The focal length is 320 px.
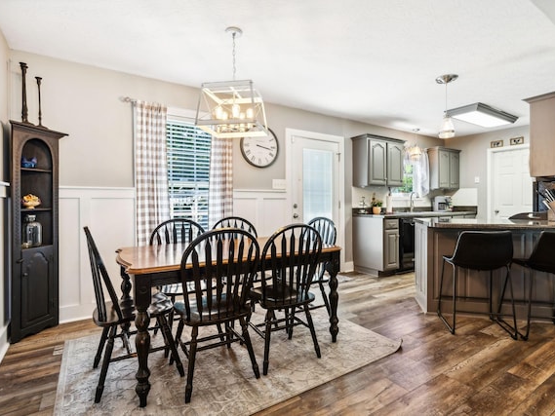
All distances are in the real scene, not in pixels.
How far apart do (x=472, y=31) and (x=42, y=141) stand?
366 cm

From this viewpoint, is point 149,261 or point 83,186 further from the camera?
point 83,186

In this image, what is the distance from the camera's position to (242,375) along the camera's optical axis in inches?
81.0

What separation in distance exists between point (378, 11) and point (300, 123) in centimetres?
240

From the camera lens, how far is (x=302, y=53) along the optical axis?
2.91 m

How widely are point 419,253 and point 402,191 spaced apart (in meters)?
2.92

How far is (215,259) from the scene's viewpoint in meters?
2.05

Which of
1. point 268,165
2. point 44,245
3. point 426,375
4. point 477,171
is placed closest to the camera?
point 426,375

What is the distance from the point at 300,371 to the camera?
6.84 ft

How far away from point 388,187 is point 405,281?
1.79m

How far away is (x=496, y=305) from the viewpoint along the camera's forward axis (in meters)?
2.93

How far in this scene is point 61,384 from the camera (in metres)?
2.00

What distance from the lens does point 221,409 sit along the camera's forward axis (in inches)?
67.9

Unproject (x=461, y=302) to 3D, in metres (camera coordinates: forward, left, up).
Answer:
(3.03, -1.77, -0.91)

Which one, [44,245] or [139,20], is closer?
[139,20]

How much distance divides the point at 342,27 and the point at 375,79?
1.17 meters

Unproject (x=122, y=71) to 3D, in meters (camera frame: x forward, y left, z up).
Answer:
(3.32, 1.58, 1.39)

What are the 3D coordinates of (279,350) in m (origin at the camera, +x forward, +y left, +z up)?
(2.40, -0.02, -1.06)

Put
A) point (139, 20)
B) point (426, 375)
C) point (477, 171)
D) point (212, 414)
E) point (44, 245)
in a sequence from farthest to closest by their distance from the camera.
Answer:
point (477, 171) → point (44, 245) → point (139, 20) → point (426, 375) → point (212, 414)

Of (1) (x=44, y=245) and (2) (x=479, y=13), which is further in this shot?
(1) (x=44, y=245)

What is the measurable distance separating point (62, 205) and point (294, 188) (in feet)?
8.84

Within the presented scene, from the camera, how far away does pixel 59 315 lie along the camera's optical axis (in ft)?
9.93

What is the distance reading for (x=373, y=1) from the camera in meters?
2.15
